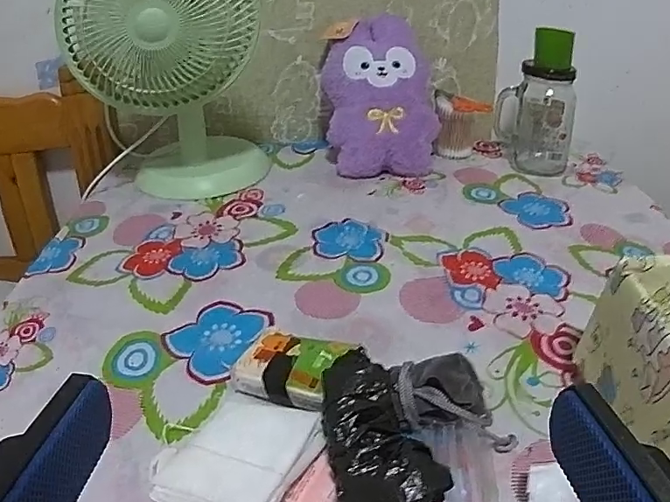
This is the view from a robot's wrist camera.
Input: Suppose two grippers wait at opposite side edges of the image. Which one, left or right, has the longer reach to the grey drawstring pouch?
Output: left
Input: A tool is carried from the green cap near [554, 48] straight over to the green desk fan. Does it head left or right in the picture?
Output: left
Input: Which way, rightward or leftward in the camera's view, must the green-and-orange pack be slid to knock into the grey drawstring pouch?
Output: rightward
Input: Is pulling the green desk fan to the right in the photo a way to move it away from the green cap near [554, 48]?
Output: no
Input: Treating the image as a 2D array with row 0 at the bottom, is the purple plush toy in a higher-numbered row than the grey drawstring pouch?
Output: yes
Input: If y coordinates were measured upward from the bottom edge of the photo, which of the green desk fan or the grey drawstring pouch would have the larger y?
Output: the green desk fan
